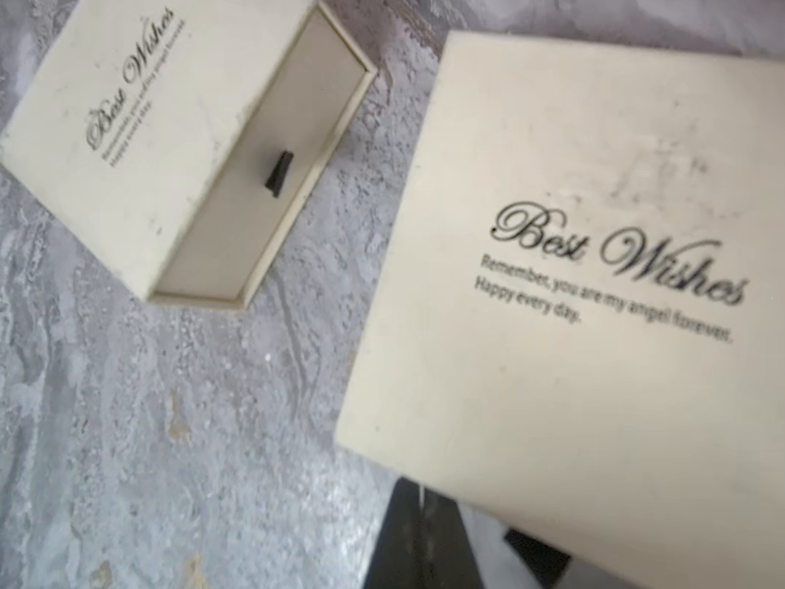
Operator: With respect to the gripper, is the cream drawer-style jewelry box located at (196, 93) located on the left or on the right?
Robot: left
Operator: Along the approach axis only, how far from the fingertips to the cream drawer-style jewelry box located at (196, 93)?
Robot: 6.0cm
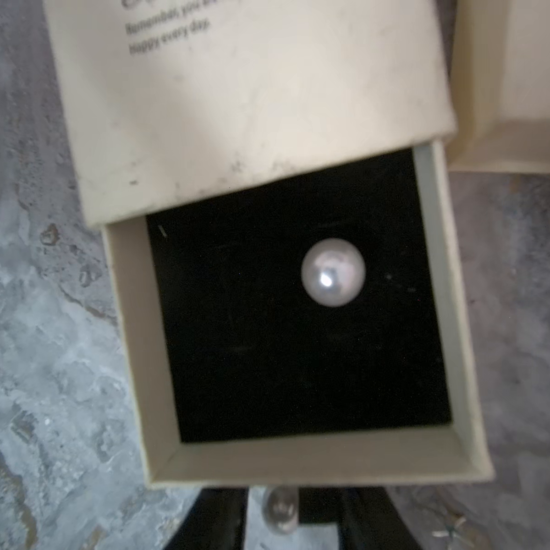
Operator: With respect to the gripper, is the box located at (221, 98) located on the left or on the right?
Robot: left
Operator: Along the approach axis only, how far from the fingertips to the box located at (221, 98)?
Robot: 0.8cm
